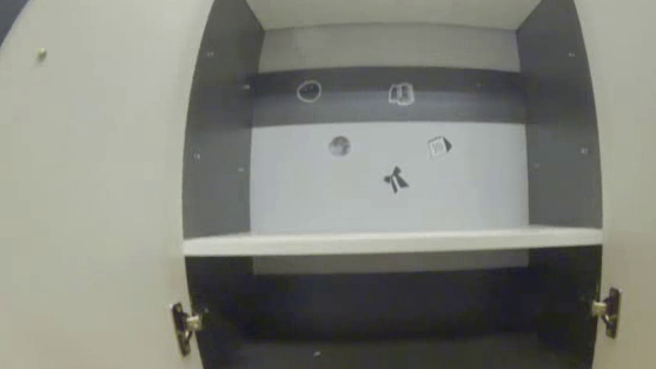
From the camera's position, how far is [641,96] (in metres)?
0.27

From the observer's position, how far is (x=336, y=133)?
0.68 m

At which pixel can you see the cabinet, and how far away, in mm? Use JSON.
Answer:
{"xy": [391, 157], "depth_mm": 662}

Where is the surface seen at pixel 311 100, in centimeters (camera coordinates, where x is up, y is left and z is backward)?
(17.5, 3.6, -68.7)

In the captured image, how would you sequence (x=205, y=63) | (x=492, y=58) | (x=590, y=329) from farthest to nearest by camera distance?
(x=492, y=58), (x=205, y=63), (x=590, y=329)

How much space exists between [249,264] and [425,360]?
1.116 feet

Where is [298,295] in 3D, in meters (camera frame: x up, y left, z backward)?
(-0.216, 0.058, -0.636)

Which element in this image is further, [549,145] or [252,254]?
[549,145]

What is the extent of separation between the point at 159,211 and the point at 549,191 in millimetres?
553

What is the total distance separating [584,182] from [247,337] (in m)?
0.59

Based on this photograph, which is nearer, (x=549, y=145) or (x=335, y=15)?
(x=549, y=145)

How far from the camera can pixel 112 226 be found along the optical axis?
287 millimetres

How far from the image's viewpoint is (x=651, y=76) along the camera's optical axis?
0.25 m

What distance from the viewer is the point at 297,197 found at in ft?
2.22

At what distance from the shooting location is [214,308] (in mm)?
472

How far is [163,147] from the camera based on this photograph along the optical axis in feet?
1.23

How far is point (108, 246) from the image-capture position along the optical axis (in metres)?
0.28

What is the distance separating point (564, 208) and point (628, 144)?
20.7 cm
